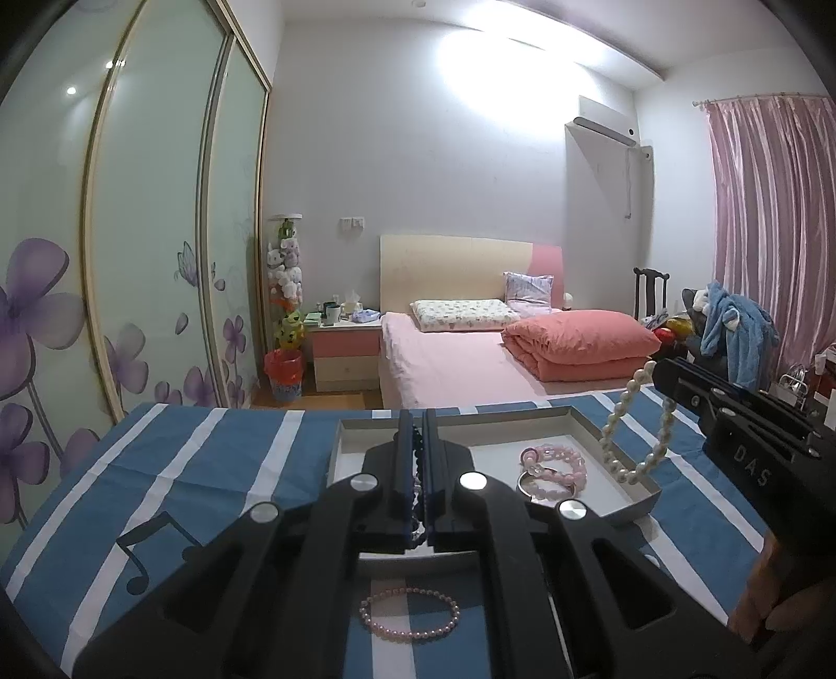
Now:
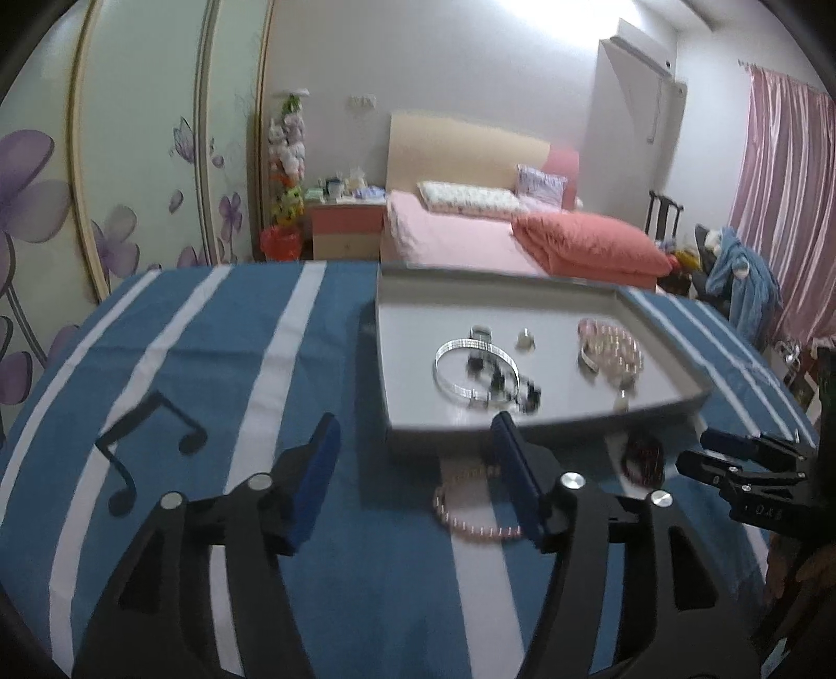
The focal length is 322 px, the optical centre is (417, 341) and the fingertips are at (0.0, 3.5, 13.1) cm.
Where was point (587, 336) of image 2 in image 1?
[527, 464]
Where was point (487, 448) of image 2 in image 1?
[409, 573]
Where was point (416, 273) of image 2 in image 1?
[375, 423]
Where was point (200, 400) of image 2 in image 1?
[199, 523]
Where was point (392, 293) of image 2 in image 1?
[355, 441]
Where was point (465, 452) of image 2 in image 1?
[392, 574]
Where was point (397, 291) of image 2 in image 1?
[360, 439]
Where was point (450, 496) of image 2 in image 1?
[374, 606]
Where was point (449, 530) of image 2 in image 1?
[370, 630]
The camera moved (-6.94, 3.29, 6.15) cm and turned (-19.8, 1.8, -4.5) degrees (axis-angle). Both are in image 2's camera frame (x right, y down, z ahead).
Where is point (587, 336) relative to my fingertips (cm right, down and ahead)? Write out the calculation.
Match in image 1: (527, 464)
Lens distortion: too large to triangulate
Estimated depth: about 30.2 cm
Right of the camera: about 17.6 cm
Down from the camera: about -0.5 cm
Offset = (right, down, depth) - fingertips = (17.6, -0.5, 30.2) - (0.0, 3.5, 13.1) = (17.6, -4.0, 17.1) cm
Between the fingers? no
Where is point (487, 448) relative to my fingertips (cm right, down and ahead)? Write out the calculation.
Match in image 1: (409, 573)
Lens distortion: too large to triangulate
Estimated depth: about 18.7 cm
Right of the camera: about 4.3 cm
Down from the camera: about 6.6 cm
Offset = (right, down, depth) - fingertips = (4.3, 6.6, 18.7) - (0.0, 3.5, 13.1) = (4.3, 3.1, 5.6) cm
Between the fingers? no
